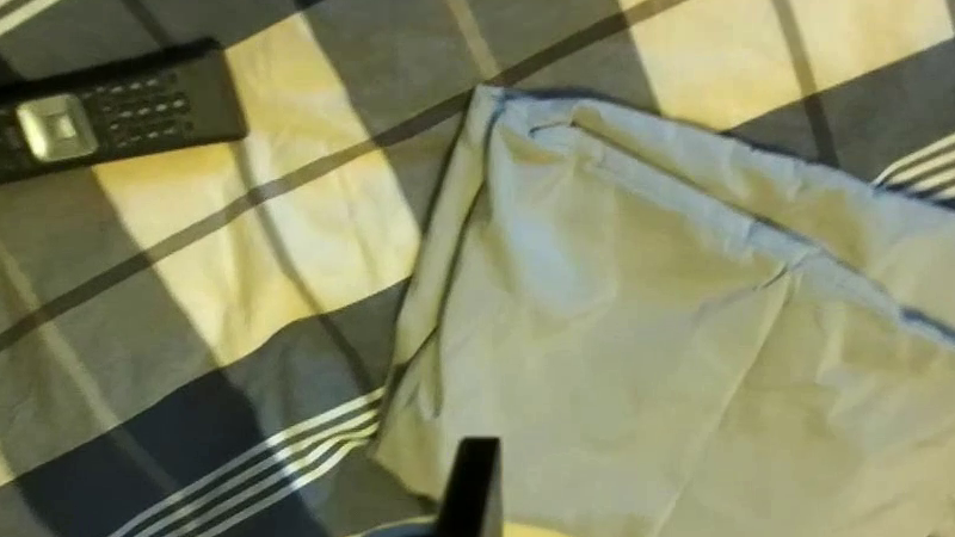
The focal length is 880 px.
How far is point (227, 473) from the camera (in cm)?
58.3
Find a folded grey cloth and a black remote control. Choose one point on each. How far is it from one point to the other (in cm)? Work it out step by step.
Folded grey cloth: pixel (632, 364), depth ≈ 54.9 cm
Black remote control: pixel (72, 119), depth ≈ 48.3 cm
Offset across the image ≈ 34.1 cm
Depth offset = 54.9 - 48.3 = 6.6 cm
Straight-line distance = √(offset across the image² + depth offset²) = √(34.1² + 6.6²) = 34.7 cm
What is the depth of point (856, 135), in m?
0.504
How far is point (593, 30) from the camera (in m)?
0.478
